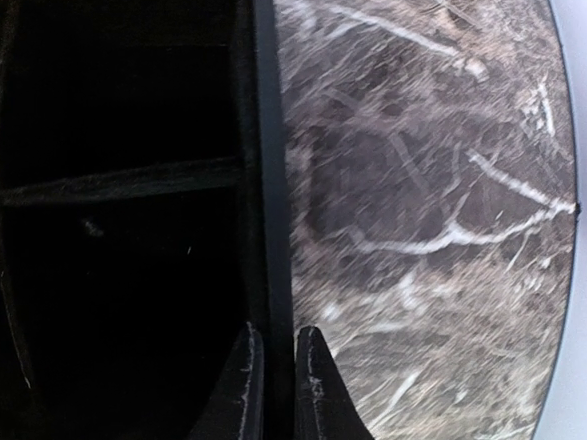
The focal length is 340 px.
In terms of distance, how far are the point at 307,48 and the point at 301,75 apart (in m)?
0.02

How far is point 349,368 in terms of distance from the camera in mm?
162

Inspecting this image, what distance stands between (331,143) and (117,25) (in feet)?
0.39

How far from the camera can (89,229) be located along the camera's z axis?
0.436ft

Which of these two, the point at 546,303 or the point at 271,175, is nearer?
the point at 271,175

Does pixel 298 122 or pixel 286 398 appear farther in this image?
pixel 298 122

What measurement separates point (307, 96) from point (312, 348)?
123mm

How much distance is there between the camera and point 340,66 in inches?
6.24

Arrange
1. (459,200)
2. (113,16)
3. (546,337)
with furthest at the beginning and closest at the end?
1. (546,337)
2. (459,200)
3. (113,16)

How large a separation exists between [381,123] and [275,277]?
0.375ft

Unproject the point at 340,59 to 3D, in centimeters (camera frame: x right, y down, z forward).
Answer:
(2.4, -8.0, 15.9)

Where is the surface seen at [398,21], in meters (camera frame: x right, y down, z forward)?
(0.060, -0.112, 0.166)

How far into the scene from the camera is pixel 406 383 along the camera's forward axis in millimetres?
170

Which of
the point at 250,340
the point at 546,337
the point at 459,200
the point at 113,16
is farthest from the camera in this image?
the point at 546,337

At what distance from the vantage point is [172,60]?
0.445 feet

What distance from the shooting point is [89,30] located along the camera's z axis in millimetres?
129

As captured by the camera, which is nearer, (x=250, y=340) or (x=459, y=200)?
(x=250, y=340)

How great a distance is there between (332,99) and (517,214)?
0.444 ft

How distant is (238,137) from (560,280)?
0.24 m

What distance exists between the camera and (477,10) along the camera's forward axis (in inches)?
7.04

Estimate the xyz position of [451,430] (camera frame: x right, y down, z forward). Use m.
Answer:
(0.105, 0.136, 0.179)

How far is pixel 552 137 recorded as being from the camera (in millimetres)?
193

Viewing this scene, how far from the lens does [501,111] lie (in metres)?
0.18
